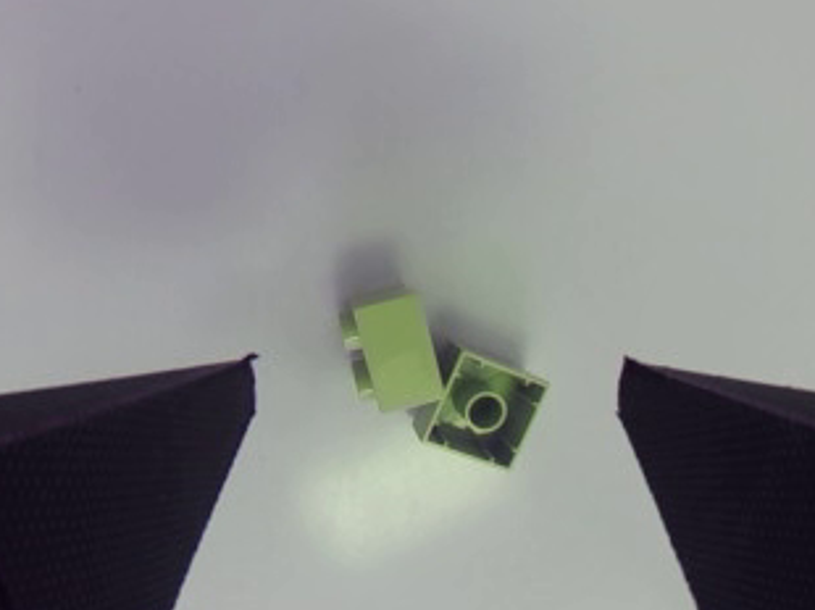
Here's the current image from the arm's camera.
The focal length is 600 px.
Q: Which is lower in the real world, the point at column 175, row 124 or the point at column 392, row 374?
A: It's the point at column 175, row 124.
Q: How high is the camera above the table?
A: The camera is at 19.5 cm.
